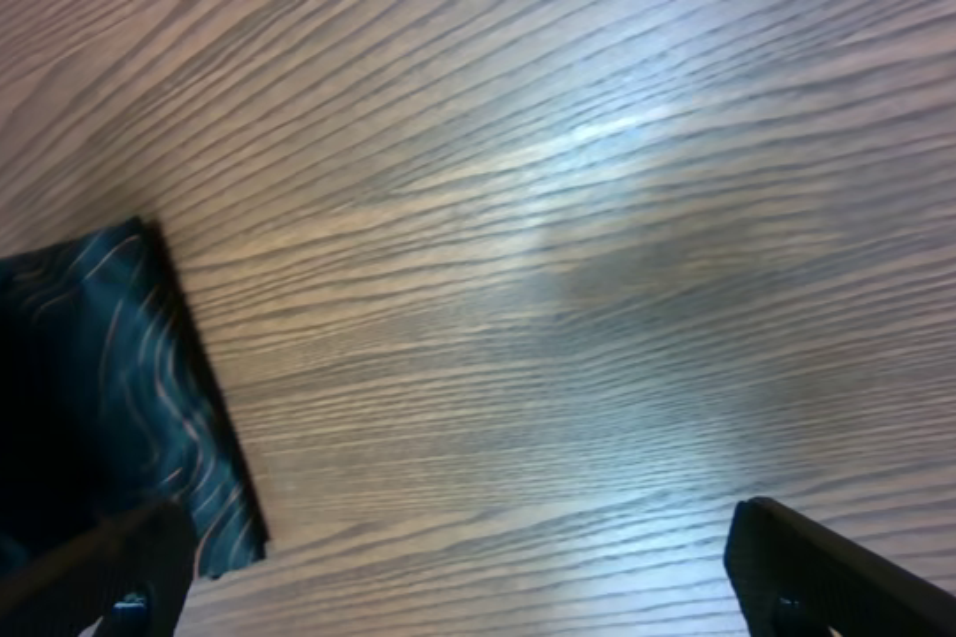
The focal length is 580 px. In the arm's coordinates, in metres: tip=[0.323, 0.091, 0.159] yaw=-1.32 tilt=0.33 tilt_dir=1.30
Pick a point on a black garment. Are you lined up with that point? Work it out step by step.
Black garment: at (66, 427)
Going straight down, the gripper lands at: (571, 299)
Offset right in the image ≈ -0.273 m
Offset up in the image ≈ -0.086 m
Image right, in the arm's axes = (cos(yaw), sin(yaw)) = (cos(-1.32), sin(-1.32)) = (0.248, -0.969)
Image up, in the arm's axes = (-sin(yaw), cos(yaw)) = (0.969, 0.248)
Move = offset right × image right + offset up × image up = -0.273 × (0.248, -0.969) + (-0.086) × (0.969, 0.248) = (-0.151, 0.243) m
New position = tip + move = (0.323, 0.091) + (-0.151, 0.243) = (0.172, 0.334) m
Length of the move = √((-0.151)² + 0.243²) = 0.286 m
Lined up (within 0.02 m)? 0.286 ≥ 0.02, so no
